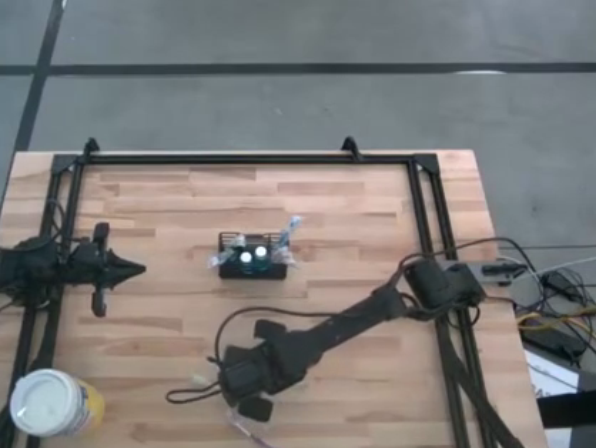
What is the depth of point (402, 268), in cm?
70.2
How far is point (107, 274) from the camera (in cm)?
88.4
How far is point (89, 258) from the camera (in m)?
0.828
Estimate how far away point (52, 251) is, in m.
0.801
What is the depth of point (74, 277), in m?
0.873
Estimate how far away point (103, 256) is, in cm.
91.9
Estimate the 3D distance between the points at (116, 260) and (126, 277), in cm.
4.1
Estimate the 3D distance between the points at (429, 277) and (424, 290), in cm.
2.2
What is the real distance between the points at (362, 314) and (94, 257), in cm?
48.0
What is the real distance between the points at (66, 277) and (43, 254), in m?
0.090
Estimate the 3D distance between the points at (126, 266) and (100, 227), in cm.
9.4
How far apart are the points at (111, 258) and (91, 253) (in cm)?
6.4
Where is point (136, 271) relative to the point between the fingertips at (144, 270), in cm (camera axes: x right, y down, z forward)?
-1.4, 0.1, -1.4
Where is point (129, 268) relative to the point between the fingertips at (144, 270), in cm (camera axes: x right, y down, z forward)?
-3.1, -0.3, -0.4
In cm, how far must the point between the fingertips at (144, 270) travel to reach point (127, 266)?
3.6
